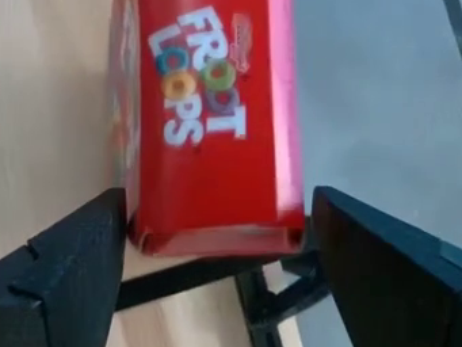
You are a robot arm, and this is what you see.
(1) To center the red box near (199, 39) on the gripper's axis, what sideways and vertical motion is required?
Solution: Adjust 0.007 metres to the left and 0.040 metres up.
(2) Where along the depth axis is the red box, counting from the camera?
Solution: I'd say 0.096 metres.
